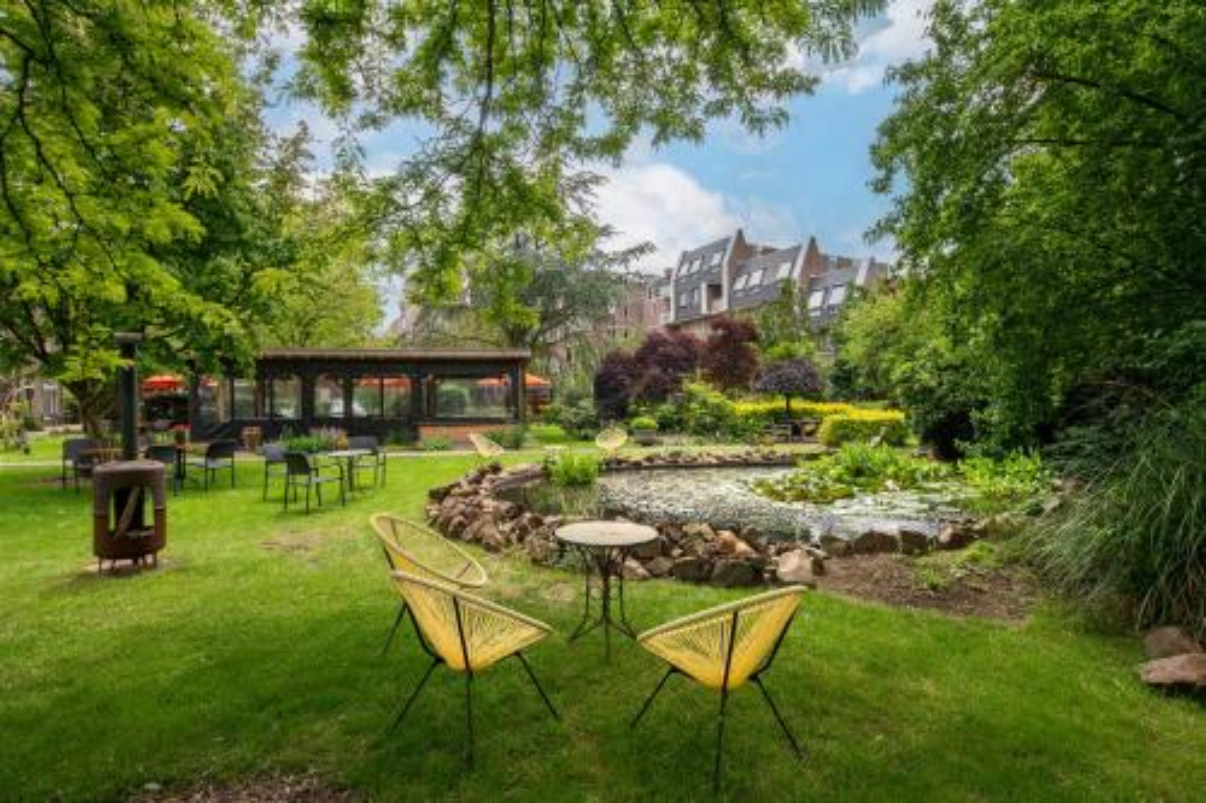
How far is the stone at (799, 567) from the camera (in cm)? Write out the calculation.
Opposite edges: (775, 567), (815, 567)
Real span ≈ 29.7 cm
Span in pixels = 815 - 775 = 40 px
Focal length ≈ 660 px
Distance from the camera = focal length × real span / span in pixels = 660 × 29.7 / 40 = 490.1 cm
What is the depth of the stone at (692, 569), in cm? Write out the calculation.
Opposite edges: (671, 568), (711, 571)
Real span ≈ 30.6 cm
Span in pixels = √((711 - 671)² + (571 - 568)²) = 40 px
Distance from the camera = focal length × real span / span in pixels = 660 × 30.6 / 40 = 504.9 cm
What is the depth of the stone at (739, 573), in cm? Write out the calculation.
Opposite edges: (710, 577), (762, 577)
Real span ≈ 38.2 cm
Span in pixels = 762 - 710 = 52 px
Distance from the camera = focal length × real span / span in pixels = 660 × 38.2 / 52 = 484.8 cm
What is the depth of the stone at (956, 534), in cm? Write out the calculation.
Opposite edges: (937, 536), (975, 536)
Real span ≈ 33.0 cm
Span in pixels = 975 - 937 = 38 px
Distance from the camera = focal length × real span / span in pixels = 660 × 33.0 / 38 = 573.2 cm
